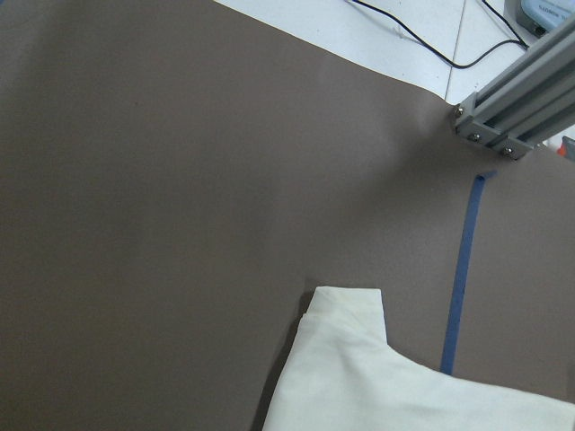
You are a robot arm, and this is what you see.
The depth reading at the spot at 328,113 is 340 millimetres.
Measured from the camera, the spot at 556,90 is 289 millimetres away.
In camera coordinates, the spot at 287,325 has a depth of 283 millimetres.
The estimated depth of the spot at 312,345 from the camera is 280 millimetres.
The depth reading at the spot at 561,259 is 355 millimetres.
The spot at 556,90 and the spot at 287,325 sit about 248 millimetres from each other.
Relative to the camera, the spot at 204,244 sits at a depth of 285 millimetres.
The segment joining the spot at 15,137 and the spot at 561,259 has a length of 429 millimetres.
